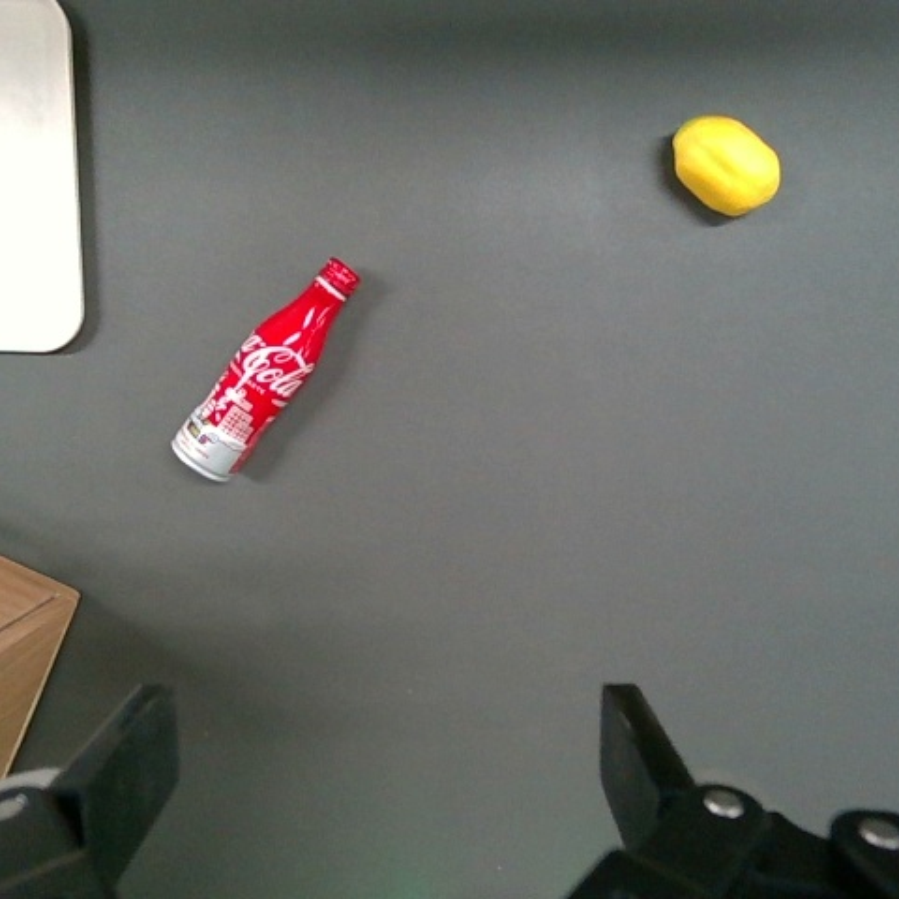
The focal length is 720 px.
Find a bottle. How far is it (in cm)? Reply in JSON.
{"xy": [274, 360], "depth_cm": 51.0}
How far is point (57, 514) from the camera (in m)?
0.59
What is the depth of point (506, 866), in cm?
63.0
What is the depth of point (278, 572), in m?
0.59
